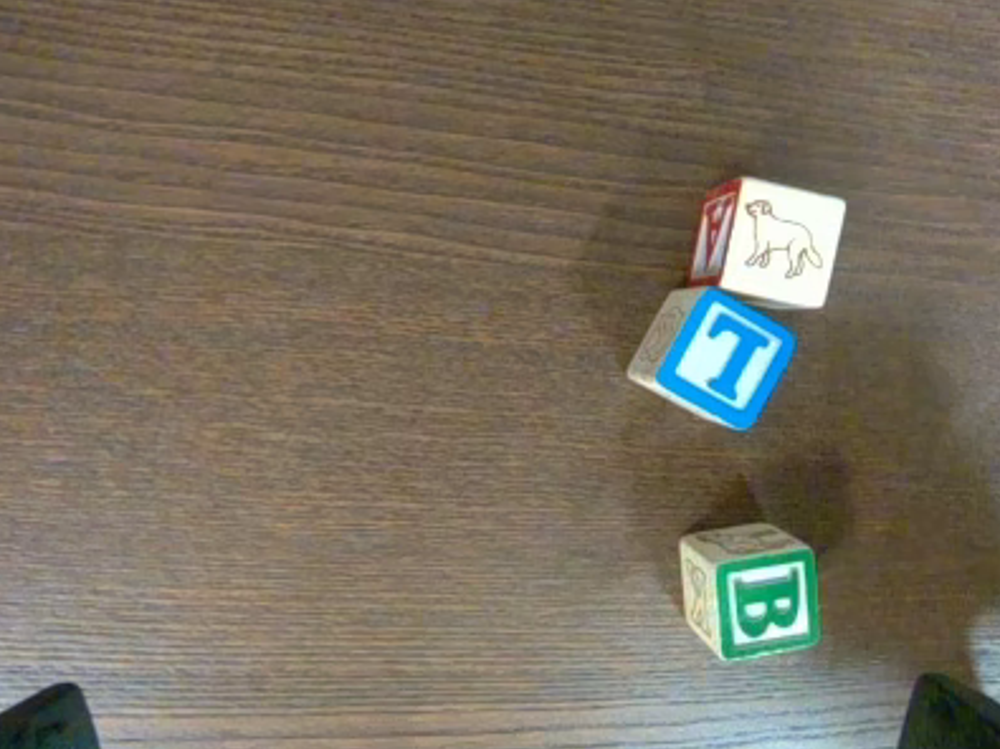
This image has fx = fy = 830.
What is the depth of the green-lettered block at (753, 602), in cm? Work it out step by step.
True size ≈ 3.7 cm
Endpoints: (741, 528), (762, 653)
Size in the image = √((762 - 741)² + (653 - 528)²) = 127 px
Depth = focal length · true size / size in the image = 830 · 3.7 / 127 = 24.2 cm
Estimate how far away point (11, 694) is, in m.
0.24
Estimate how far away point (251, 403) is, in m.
0.24
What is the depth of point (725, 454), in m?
0.26
